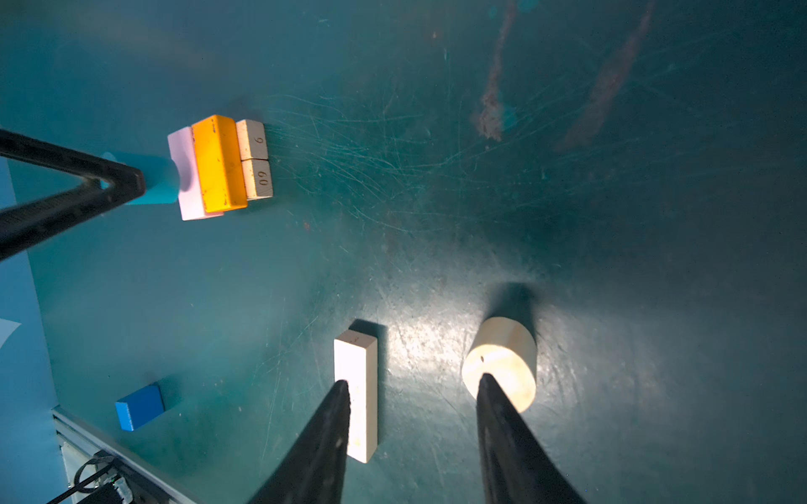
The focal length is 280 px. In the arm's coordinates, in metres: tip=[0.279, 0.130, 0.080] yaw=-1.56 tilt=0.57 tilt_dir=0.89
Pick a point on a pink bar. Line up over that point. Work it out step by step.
Pink bar: at (180, 139)
Where the gripper would land: (460, 314)
Offset right in the image ≈ -0.197 m
Offset up in the image ≈ 0.100 m
Image right, in the arm's axes = (cos(yaw), sin(yaw)) = (cos(-1.56), sin(-1.56)) = (0.011, -1.000)
Image up, in the arm's axes = (-sin(yaw), cos(yaw)) = (1.000, 0.011)
Move = offset right * image right + offset up * image up = -0.197 * (0.011, -1.000) + 0.100 * (1.000, 0.011) = (0.098, 0.198) m
Target = tip + move = (0.279, 0.130) + (0.098, 0.198) = (0.377, 0.328) m
Distance to move = sqrt(0.098^2 + 0.198^2) = 0.221 m
Lined up already (within 0.02 m)? 0.221 >= 0.02, so no
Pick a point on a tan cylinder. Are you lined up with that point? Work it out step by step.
Tan cylinder: at (502, 354)
Where the gripper would land: (460, 314)
Offset right in the image ≈ 0.026 m
Offset up in the image ≈ 0.000 m
Image right, in the arm's axes = (cos(yaw), sin(yaw)) = (cos(-1.56), sin(-1.56)) = (0.011, -1.000)
Image up, in the arm's axes = (-sin(yaw), cos(yaw)) = (1.000, 0.011)
Move = offset right * image right + offset up * image up = 0.026 * (0.011, -1.000) + 0.000 * (1.000, 0.011) = (0.000, -0.026) m
Target = tip + move = (0.279, 0.130) + (0.000, -0.026) = (0.279, 0.104) m
Distance to move = sqrt(0.000^2 + (-0.026)^2) = 0.026 m
Lined up (within 0.02 m)? 0.026 >= 0.02, so no
